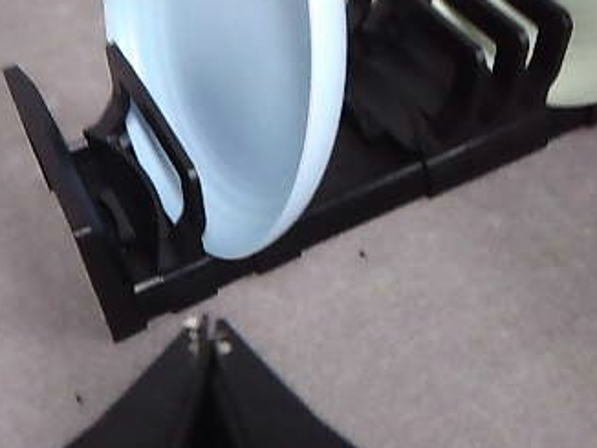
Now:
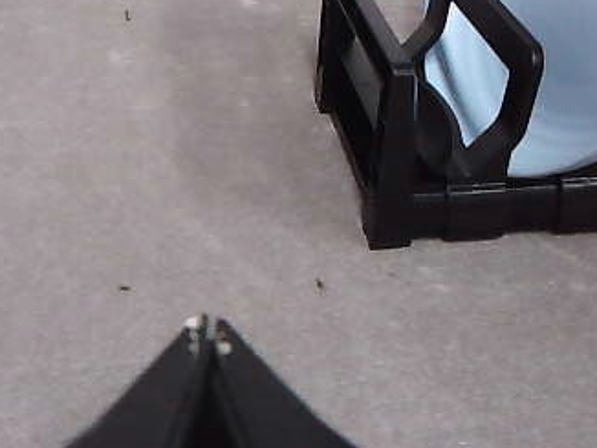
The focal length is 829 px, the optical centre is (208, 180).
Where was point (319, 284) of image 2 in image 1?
[78, 399]
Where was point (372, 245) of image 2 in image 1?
[116, 339]
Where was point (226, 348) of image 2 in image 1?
on the gripper
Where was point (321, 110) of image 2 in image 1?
[50, 189]
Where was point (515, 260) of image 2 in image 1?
[231, 314]
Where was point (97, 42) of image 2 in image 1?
out of view
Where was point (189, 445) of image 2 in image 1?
on the gripper
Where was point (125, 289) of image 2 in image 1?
out of view
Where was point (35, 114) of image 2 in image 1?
out of view
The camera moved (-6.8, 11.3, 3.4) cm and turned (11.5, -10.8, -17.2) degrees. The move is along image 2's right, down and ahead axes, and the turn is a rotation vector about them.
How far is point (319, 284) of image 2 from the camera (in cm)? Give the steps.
In image 1: (78, 399)
Lens distortion: small
With the camera's turn undone = (78, 399) rotated by (-11.5, 10.8, 17.2) degrees = (142, 552)
Disparity in y = 552 - 284 = 268 px
Pixels from centre = 552 - 180 = 372 px
Depth = (focal length * move down - pixels from centre * move ahead) / disparity = (829 * 11.3 - 372 * 3.4) / 268 = (9367.7 - 1264.8) / 268 = 8102.9 / 268 = 30.2 cm
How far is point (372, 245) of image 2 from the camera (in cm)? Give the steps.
In image 1: (116, 339)
Lens distortion: small
With the camera's turn undone = (116, 339) rotated by (-11.5, 10.8, 17.2) degrees = (199, 503)
Disparity in y = 503 - 245 = 258 px
Pixels from centre = 503 - 180 = 323 px
Depth = (focal length * move down - pixels from centre * move ahead) / disparity = (829 * 11.3 - 323 * 3.4) / 258 = (9367.7 - 1098.2) / 258 = 8269.5 / 258 = 32.1 cm
